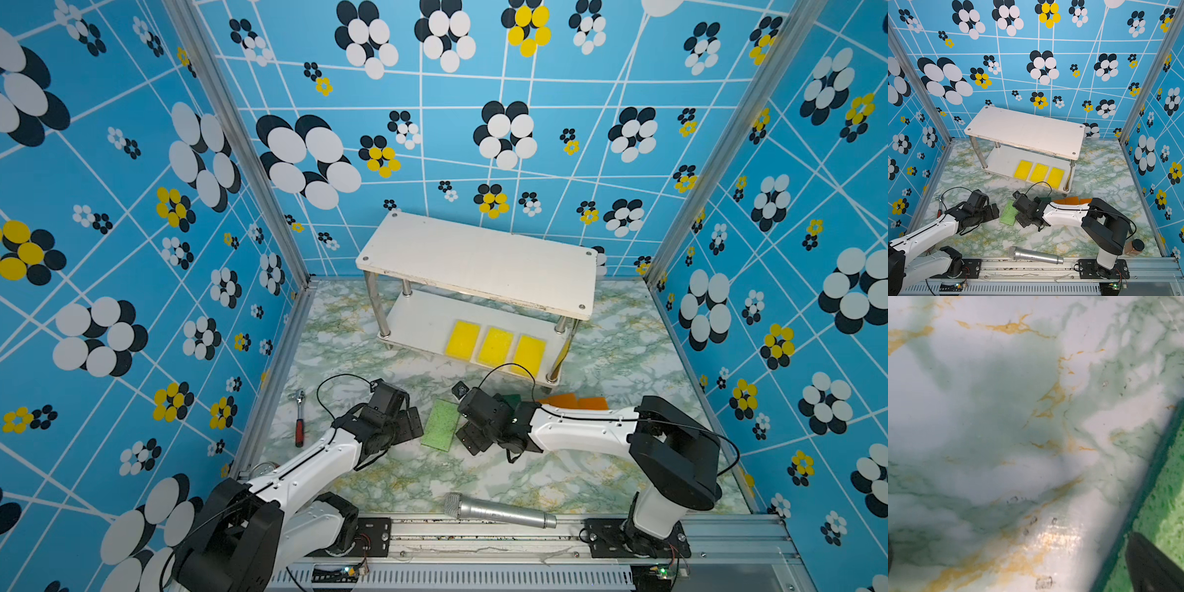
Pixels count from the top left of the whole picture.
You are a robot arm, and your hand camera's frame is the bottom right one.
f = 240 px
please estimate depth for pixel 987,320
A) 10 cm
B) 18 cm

A

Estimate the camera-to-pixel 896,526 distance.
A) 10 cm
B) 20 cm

A

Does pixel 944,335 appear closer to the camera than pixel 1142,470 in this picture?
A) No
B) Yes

B

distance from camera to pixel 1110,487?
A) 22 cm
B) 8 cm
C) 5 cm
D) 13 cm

D

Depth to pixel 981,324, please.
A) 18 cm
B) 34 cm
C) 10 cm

C

